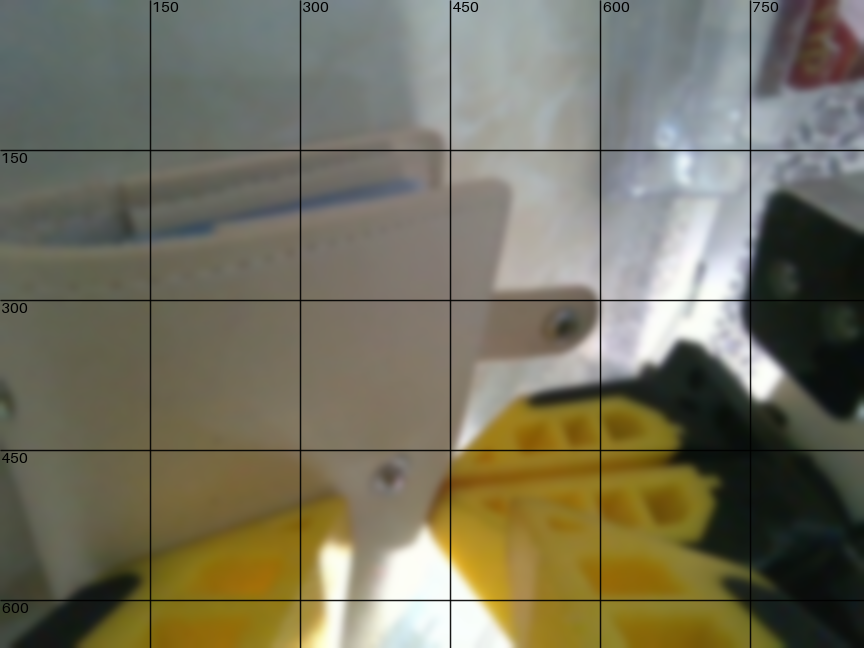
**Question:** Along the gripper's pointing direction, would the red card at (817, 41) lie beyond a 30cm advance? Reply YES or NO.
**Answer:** NO

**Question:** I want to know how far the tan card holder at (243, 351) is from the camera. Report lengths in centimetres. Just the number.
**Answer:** 6.3

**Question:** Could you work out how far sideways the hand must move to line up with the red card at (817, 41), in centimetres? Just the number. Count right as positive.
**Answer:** +15.2

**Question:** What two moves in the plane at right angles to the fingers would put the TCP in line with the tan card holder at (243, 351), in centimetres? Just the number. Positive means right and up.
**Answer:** (-2.2, +4.2)

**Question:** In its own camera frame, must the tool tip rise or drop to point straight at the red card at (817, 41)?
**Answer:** up

